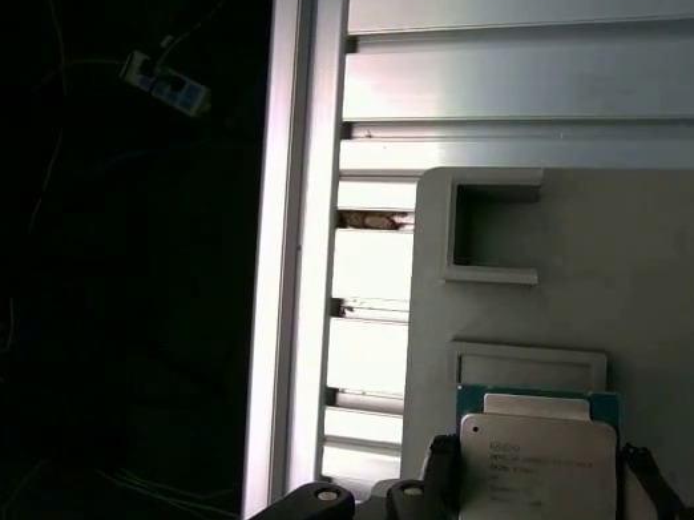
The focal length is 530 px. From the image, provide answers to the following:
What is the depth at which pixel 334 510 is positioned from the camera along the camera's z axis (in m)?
0.108

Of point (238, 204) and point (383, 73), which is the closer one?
point (383, 73)

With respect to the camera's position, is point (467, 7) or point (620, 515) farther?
point (467, 7)

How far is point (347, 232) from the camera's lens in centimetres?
23.1

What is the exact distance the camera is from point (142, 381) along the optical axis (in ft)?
3.841

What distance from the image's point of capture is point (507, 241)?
0.207 meters

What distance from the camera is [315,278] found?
233 mm

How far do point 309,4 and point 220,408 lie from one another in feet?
3.312

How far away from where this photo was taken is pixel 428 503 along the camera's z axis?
0.108m

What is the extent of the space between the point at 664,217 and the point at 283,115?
16.1cm

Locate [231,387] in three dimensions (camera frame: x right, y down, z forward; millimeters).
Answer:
(-242, 268, 1110)

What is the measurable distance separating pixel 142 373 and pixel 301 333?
105.6 cm

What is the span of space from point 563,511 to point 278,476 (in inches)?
5.31

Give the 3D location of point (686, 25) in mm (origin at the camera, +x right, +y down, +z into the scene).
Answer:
(130, -89, 197)

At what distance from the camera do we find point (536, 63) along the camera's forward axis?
0.212 meters

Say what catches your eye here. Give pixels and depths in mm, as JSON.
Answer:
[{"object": "cpu", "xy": [536, 475], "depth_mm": 136}]

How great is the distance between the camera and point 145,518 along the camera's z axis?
115.6cm

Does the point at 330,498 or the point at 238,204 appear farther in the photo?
the point at 238,204
